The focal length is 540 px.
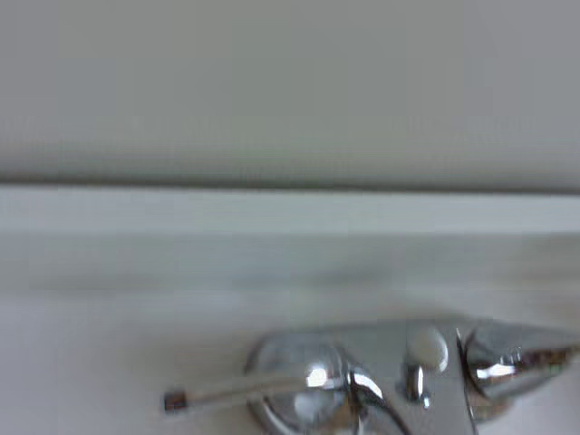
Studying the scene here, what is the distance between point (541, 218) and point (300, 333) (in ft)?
0.400

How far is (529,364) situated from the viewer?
22.9cm

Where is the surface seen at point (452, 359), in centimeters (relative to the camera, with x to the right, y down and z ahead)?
(7.1, 6.3, 24.9)

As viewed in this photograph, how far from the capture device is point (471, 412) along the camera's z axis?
0.248 meters

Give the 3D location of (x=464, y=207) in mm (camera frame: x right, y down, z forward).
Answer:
(72, -6, 234)

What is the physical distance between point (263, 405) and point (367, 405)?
0.046 m

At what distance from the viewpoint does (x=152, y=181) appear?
0.839 ft

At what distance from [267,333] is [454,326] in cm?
9.1

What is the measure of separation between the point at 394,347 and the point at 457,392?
0.034 m

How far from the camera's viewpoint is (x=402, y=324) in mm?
272

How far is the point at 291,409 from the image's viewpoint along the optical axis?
0.236 metres

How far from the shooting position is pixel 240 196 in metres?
0.211

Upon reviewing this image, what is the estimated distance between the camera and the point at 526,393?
24.1 cm

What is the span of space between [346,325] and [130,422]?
4.23 inches

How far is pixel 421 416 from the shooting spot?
0.236 metres

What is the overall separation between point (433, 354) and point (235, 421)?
93 mm

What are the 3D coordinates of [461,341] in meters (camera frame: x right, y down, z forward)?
(0.077, 0.057, 0.256)

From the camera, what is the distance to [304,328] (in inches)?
10.53
